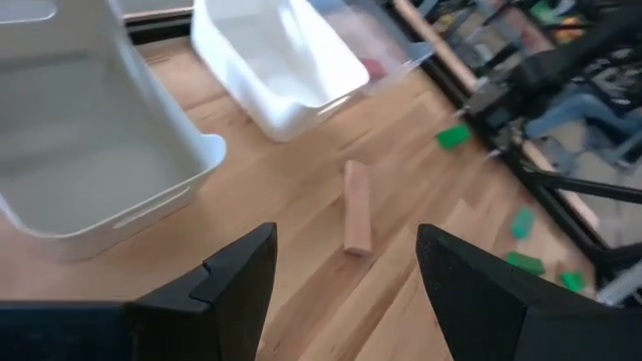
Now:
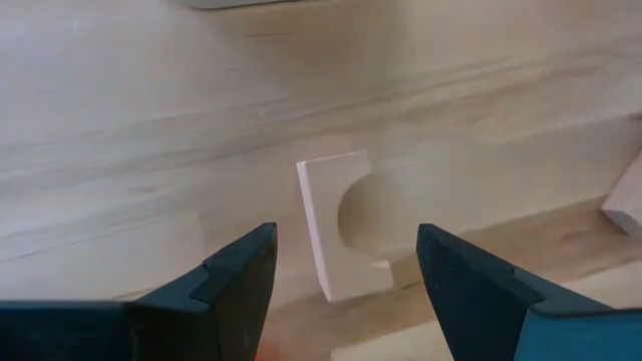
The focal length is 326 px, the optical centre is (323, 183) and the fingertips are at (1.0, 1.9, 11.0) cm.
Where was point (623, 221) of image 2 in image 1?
[356, 250]
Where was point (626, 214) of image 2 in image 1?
[354, 247]
